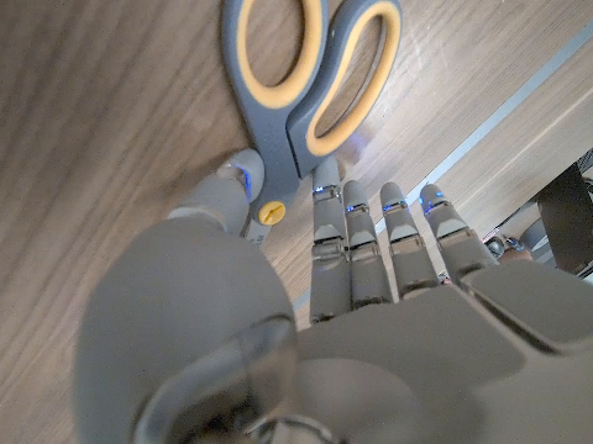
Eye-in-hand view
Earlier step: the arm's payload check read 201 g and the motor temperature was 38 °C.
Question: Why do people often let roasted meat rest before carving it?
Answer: Resting helps the meat keep more of its juices when it is cut.

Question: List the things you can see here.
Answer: A grey robotic hand, a pair of scissors, a wood-grain surface with a pale strip, and a dark object at the right edge.

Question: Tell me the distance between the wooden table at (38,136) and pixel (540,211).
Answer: Best guess: 98.5 cm.

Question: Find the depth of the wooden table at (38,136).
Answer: It's roughly 10.2 cm from the lens.

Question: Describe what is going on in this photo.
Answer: A grey robotic hand is reaching over a wood-grain surface, with its thumb and fingers around a pair of scissors. The scissors have dark grey handles with yellow-orange linings and a yellow pivot. A pale strip crosses the surface, and a dark object is at the right edge.

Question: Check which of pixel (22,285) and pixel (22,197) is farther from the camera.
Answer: My answer is pixel (22,285).

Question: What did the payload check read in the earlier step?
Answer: 201 g

